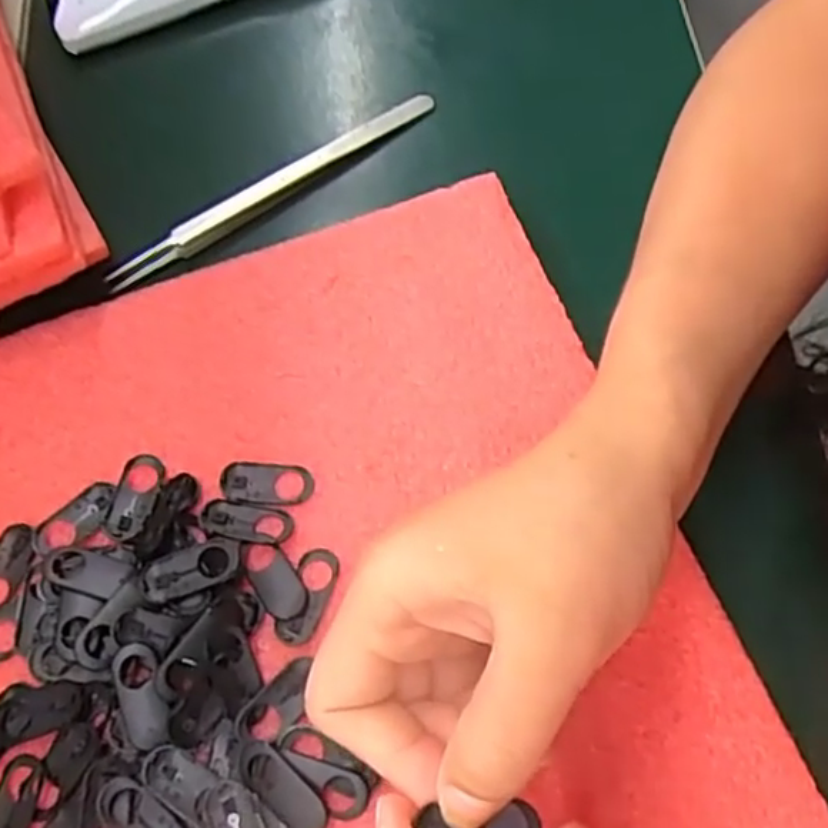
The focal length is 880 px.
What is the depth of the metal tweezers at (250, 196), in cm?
36.2
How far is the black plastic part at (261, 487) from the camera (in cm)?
30.0
